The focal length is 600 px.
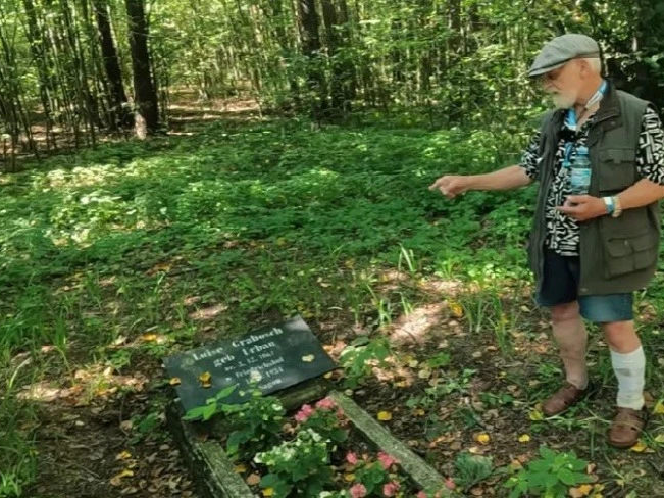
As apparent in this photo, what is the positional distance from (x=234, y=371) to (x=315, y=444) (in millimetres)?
908

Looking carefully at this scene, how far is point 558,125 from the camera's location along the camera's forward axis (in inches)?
106

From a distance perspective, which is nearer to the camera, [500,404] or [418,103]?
[500,404]

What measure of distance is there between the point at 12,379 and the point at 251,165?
18.6ft

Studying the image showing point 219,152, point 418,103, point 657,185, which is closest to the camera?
point 657,185

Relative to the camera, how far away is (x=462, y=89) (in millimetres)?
7698

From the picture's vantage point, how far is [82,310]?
4.78 m

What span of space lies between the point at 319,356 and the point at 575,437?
1.44 meters

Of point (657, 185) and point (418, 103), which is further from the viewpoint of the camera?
point (418, 103)

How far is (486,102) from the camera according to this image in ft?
25.6

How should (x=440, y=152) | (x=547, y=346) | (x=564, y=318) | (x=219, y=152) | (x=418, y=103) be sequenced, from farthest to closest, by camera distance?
(x=418, y=103) → (x=219, y=152) → (x=440, y=152) → (x=547, y=346) → (x=564, y=318)

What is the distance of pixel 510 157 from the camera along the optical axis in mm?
6569

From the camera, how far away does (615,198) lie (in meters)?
2.36

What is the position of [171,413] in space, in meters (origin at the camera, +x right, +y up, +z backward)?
(-0.90, -0.93, -3.36)

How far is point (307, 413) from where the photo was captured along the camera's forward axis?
9.91 ft

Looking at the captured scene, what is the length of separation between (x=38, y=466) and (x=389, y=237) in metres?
3.39

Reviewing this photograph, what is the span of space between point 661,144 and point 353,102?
10.8 metres

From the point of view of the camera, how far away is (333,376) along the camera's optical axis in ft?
12.3

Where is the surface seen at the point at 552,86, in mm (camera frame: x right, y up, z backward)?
(909, 672, -2503)

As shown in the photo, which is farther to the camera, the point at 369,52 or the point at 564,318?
the point at 369,52

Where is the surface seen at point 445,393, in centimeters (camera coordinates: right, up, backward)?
(65, -83, -348)

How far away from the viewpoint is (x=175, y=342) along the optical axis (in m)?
4.23

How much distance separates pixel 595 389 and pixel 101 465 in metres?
2.74
